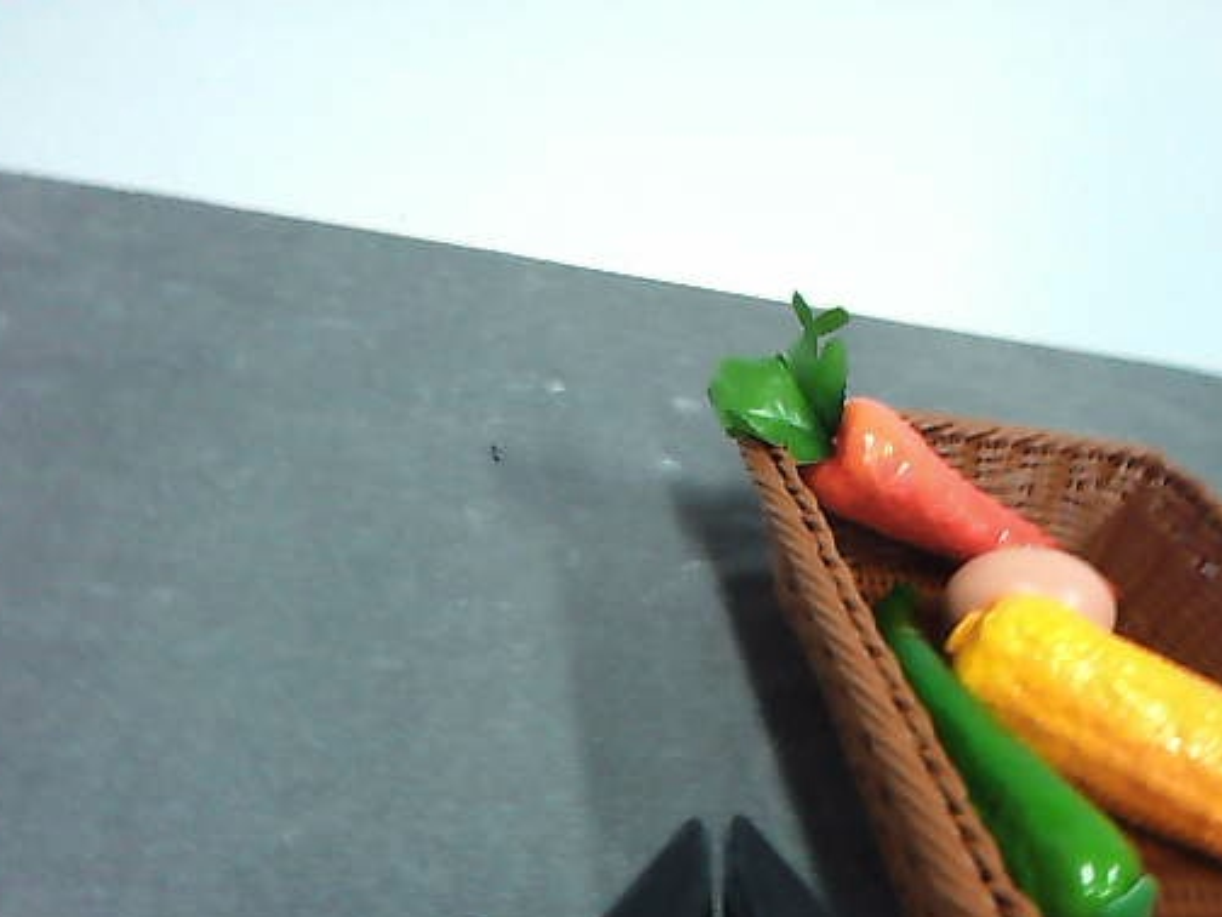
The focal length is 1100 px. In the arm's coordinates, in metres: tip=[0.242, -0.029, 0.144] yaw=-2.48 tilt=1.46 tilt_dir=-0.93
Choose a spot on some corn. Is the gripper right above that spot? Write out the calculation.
Corn: pixel (1191, 741)
Spot straight below the gripper: below the image
Gap right in the image: about 0.145 m
Gap up in the image: about 0.154 m
Image right, in the arm's axes = (cos(yaw), sin(yaw)) = (cos(-2.48), sin(-2.48)) = (-0.789, -0.614)
Image up, in the arm's axes = (-sin(yaw), cos(yaw)) = (0.614, -0.789)
Move = gap right * image right + gap up * image up = 0.145 * (-0.789, -0.614) + 0.154 * (0.614, -0.789) = (-0.020, -0.211) m
New position = tip + move = (0.242, -0.029) + (-0.020, -0.211) = (0.222, -0.240) m
Length of the move = sqrt((-0.020)^2 + (-0.211)^2) = 0.212 m
Lined up (within 0.02 m)? 0.212 >= 0.02, so no
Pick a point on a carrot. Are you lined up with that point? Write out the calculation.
Carrot: pixel (908, 476)
Spot straight below the gripper: below the image
Gap right in the image: about 0.075 m
Gap up in the image: about 0.262 m
Image right, in the arm's axes = (cos(yaw), sin(yaw)) = (cos(-2.48), sin(-2.48)) = (-0.789, -0.614)
Image up, in the arm's axes = (-sin(yaw), cos(yaw)) = (0.614, -0.789)
Move = gap right * image right + gap up * image up = 0.075 * (-0.789, -0.614) + 0.262 * (0.614, -0.789) = (0.102, -0.253) m
New position = tip + move = (0.242, -0.029) + (0.102, -0.253) = (0.344, -0.282) m
Length of the move = sqrt(0.102^2 + (-0.253)^2) = 0.273 m
Lined up (within 0.02 m)? 0.273 >= 0.02, so no
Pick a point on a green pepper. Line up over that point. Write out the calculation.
Green pepper: pixel (1017, 787)
Spot straight below the gripper: below the image
Gap right in the image: about 0.093 m
Gap up in the image: about 0.131 m
Image right, in the arm's axes = (cos(yaw), sin(yaw)) = (cos(-2.48), sin(-2.48)) = (-0.789, -0.614)
Image up, in the arm's axes = (-sin(yaw), cos(yaw)) = (0.614, -0.789)
Move = gap right * image right + gap up * image up = 0.093 * (-0.789, -0.614) + 0.131 * (0.614, -0.789) = (0.007, -0.160) m
New position = tip + move = (0.242, -0.029) + (0.007, -0.160) = (0.249, -0.189) m
Length of the move = sqrt(0.007^2 + (-0.160)^2) = 0.160 m
Lined up to begin with (within 0.02 m)? 0.160 >= 0.02, so no
